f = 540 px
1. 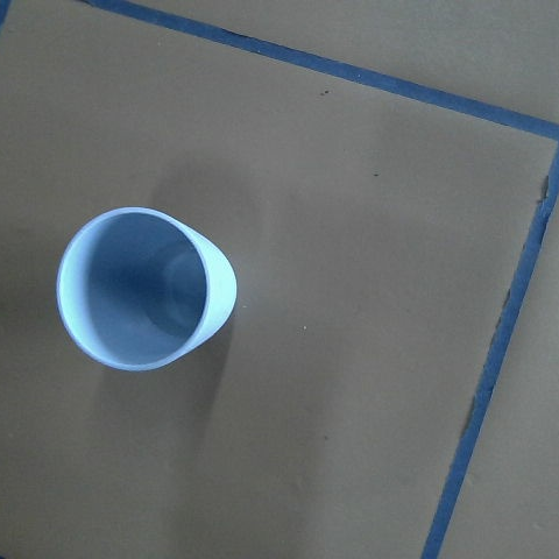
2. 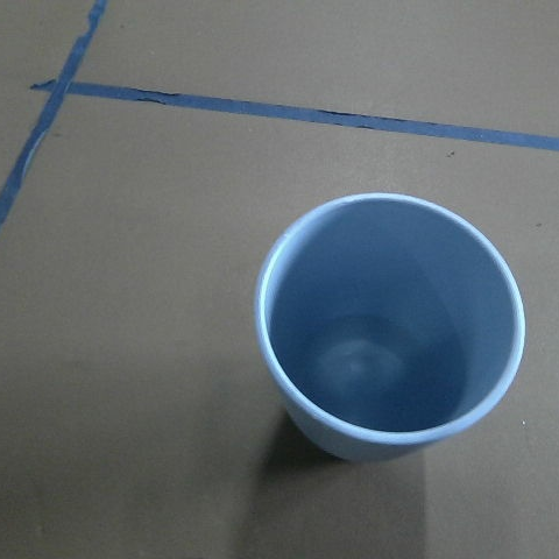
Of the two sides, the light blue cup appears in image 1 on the left.
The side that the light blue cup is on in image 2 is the right.
